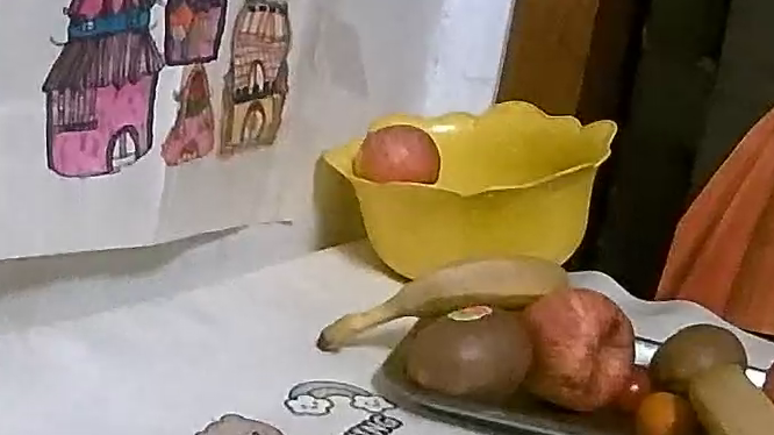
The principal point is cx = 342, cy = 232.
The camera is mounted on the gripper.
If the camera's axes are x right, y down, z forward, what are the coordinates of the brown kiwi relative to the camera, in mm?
(64, 47, 412)
